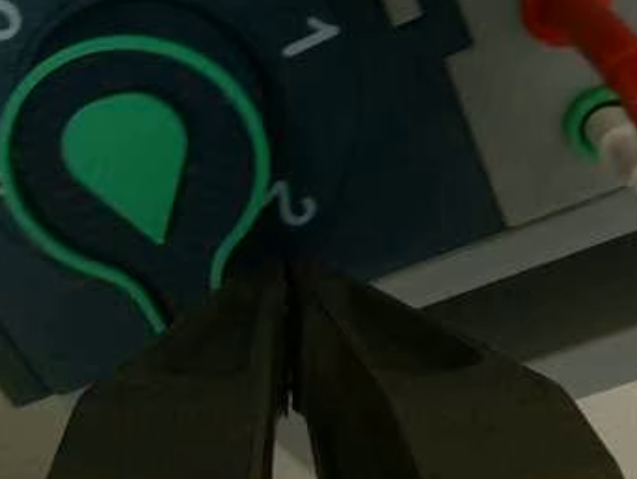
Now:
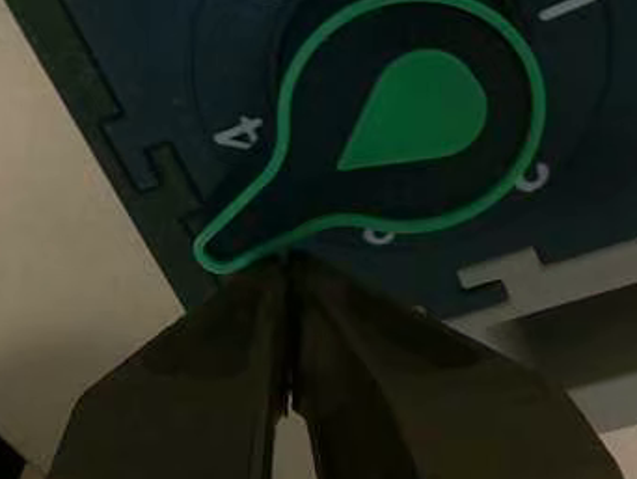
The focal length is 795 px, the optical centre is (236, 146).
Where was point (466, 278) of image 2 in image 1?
hidden
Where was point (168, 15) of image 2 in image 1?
out of view
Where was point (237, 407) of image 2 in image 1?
on the gripper
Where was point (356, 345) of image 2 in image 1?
on the gripper
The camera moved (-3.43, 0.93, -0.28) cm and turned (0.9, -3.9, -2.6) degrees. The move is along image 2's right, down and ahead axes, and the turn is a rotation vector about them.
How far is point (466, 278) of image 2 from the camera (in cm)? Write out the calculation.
In image 1: hidden, so can't triangulate
Estimated depth ~ 15.9 cm
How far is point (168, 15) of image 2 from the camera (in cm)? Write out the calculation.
In image 1: out of view, so can't triangulate
Estimated depth ~ 14.2 cm
